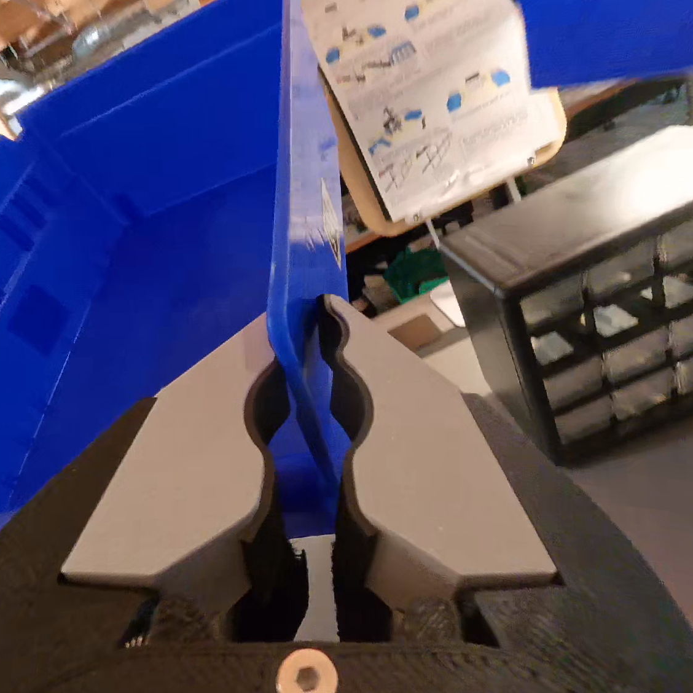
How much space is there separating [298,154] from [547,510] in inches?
5.25

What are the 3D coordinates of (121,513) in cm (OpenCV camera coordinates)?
(-3.3, 2.4, 6.9)

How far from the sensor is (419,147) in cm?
78.1

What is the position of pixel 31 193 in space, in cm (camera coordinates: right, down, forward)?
(-20.8, -10.1, 30.7)

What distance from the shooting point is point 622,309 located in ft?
1.56

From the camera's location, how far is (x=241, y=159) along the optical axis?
1.153 feet

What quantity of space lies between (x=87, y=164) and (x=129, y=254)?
0.07 m

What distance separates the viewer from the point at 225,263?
29.9cm

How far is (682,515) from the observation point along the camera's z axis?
1.416 feet

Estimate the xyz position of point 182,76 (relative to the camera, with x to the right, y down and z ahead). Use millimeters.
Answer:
(-108, -174, 311)

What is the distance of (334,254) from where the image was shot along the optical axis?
19.7 centimetres

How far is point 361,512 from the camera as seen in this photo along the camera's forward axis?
0.07 m

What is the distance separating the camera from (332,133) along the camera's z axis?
27.5 cm

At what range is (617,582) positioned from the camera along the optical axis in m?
0.07

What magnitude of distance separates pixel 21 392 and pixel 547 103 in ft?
2.65
